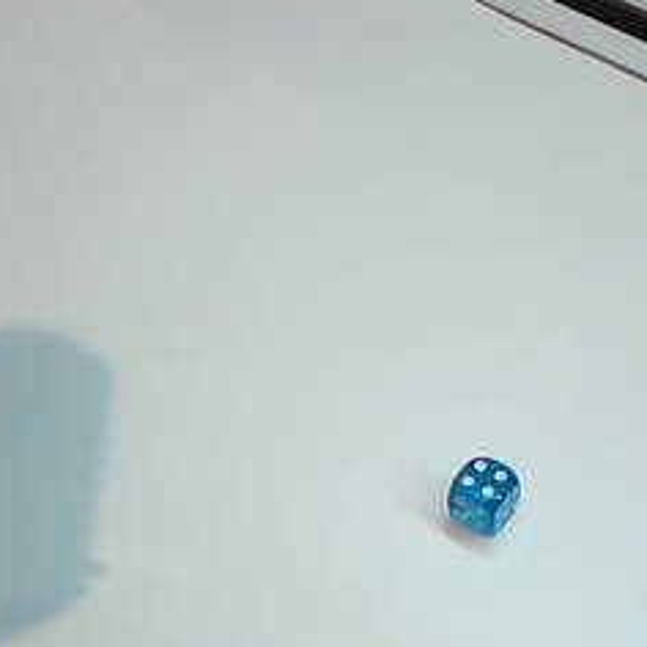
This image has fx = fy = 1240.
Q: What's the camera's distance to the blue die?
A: 25.4 centimetres
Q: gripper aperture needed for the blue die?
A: 1.4 centimetres
